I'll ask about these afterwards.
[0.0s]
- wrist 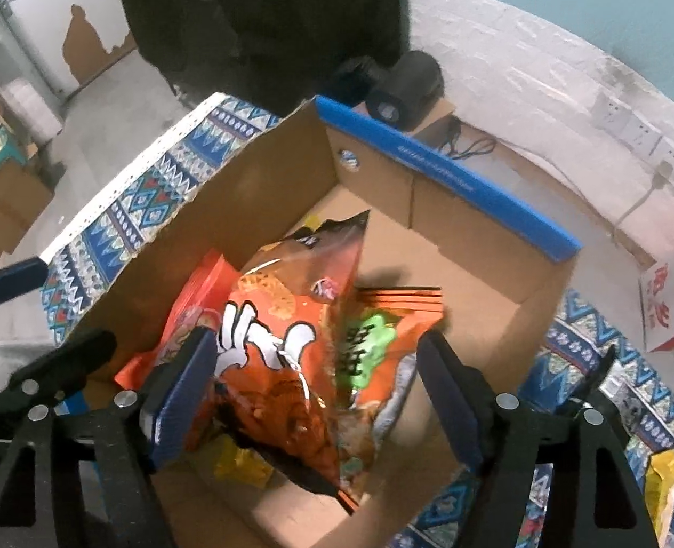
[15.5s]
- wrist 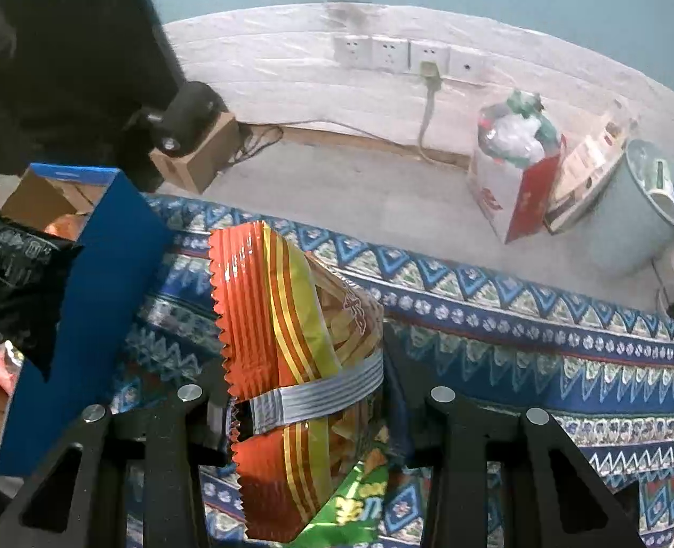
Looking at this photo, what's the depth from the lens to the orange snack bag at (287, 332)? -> 3 in
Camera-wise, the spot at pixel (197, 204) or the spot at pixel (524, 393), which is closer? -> the spot at pixel (524, 393)
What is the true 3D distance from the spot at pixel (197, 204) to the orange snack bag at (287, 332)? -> 12 in
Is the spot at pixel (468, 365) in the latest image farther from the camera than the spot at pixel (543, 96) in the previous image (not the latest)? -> no
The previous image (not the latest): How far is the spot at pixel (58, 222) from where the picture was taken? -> 38 in
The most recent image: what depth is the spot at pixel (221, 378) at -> 3 in
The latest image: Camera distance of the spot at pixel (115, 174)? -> 9 in
